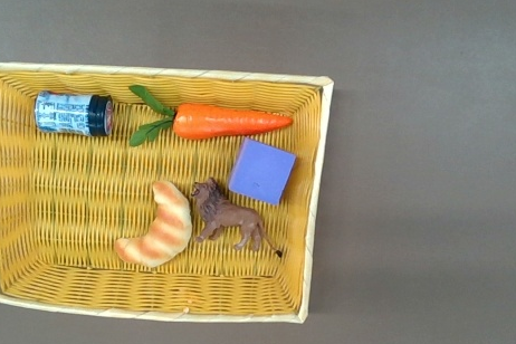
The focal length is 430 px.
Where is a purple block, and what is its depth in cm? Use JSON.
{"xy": [261, 171], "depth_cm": 49.3}
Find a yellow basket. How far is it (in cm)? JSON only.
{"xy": [65, 193], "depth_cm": 55.6}
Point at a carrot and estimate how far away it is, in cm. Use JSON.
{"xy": [194, 121], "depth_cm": 50.8}
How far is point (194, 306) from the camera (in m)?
0.536
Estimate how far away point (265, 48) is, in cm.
52.8
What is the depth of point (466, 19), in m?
0.525
